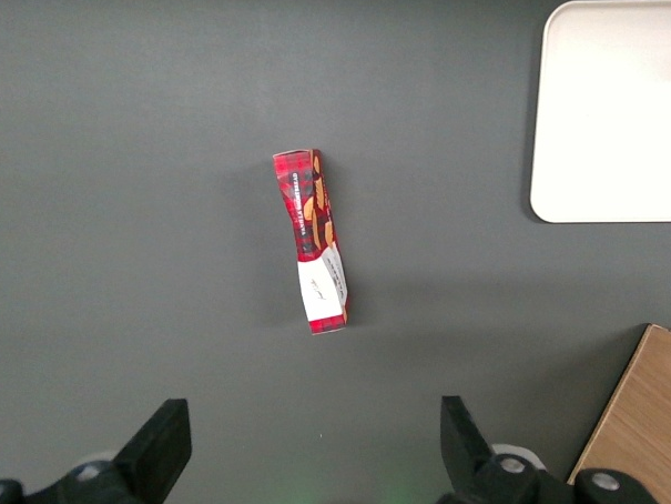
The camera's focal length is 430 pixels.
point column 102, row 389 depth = 64.1 centimeters
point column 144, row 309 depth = 61.3 centimeters
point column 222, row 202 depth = 58.0 centimeters
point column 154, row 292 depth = 60.8 centimeters
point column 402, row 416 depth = 63.5 centimeters
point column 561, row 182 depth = 55.9 centimeters
